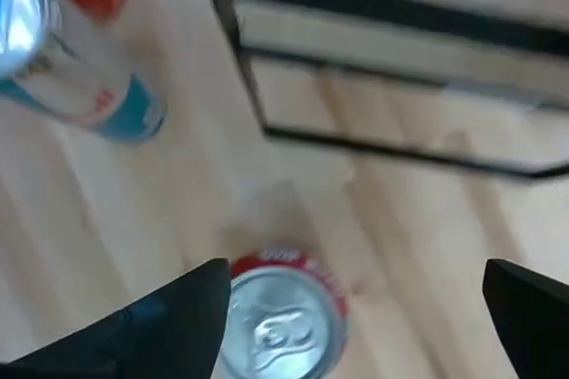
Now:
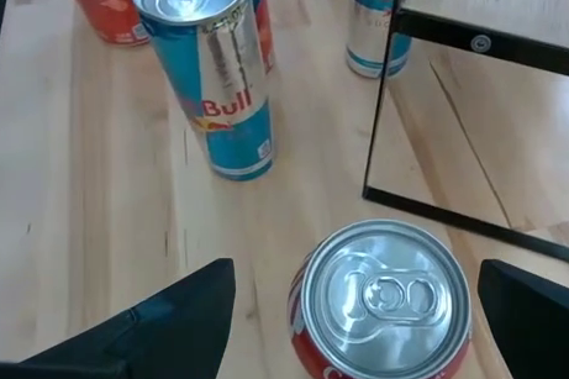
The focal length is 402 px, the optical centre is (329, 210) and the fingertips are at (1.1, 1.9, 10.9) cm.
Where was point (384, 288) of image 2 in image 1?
[272, 328]
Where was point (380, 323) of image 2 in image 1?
[273, 354]
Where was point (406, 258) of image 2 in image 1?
[287, 296]
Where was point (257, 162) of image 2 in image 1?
[146, 129]
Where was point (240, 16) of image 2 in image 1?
[61, 39]
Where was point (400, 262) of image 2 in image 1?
[282, 300]
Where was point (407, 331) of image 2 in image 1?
[295, 355]
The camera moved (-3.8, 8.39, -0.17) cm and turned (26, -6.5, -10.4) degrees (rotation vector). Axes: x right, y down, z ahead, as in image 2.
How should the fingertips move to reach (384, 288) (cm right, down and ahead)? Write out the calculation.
Same point in image 1: (272, 328)
Lens distortion: small
With the camera's turn undone = (272, 328) rotated by (-26, 6.5, 10.4) degrees = (263, 558)
Shift in y = 558 − 288 = 270 px
Pixels from centre = 558 − 210 = 348 px
Depth = (focal length × move down − pixels from centre × move ahead) ÷ shift = (402 × 8.39 − 348 × (-0.17)) ÷ 270 = (3372.78 − (-59.16)) ÷ 270 = 3431.94 ÷ 270 = 12.7 cm
Right of the camera = (x − centre x) × depth ÷ focal length = (384 − 329) × 12.7 ÷ 402 = 1.7 cm
Down from the camera = (y − centre y) × depth ÷ focal length = (288 − 210) × 12.7 ÷ 402 = 2.5 cm
From the fingertips = (right, down, depth) − fingertips = (1.7, 2.5, 12.7) − (1.1, 1.9, 10.9) = (0.6, 0.6, 1.8) cm
Between the fingers? maybe
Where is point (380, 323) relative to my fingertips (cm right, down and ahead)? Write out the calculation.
Same point in image 1: (273, 354)
Lens distortion: small
With the camera's turn undone = (273, 354) rotated by (-26, 6.5, 10.4) degrees = (256, 601)
Shift in y = 601 − 323 = 278 px
Pixels from centre = 601 − 210 = 391 px
Depth = (focal length × move down − pixels from centre × move ahead) ÷ shift = (402 × 8.39 − 391 × (-0.17)) ÷ 278 = (3372.78 − (-66.47)) ÷ 278 = 3439.25 ÷ 278 = 12.4 cm
Right of the camera = (x − centre x) × depth ÷ focal length = (380 − 329) × 12.4 ÷ 402 = 1.6 cm
Down from the camera = (y − centre y) × depth ÷ focal length = (323 − 210) × 12.4 ÷ 402 = 3.5 cm
From the fingertips = (right, down, depth) − fingertips = (1.6, 3.5, 12.4) − (1.1, 1.9, 10.9) = (0.5, 1.6, 1.5) cm
Between the fingers? no
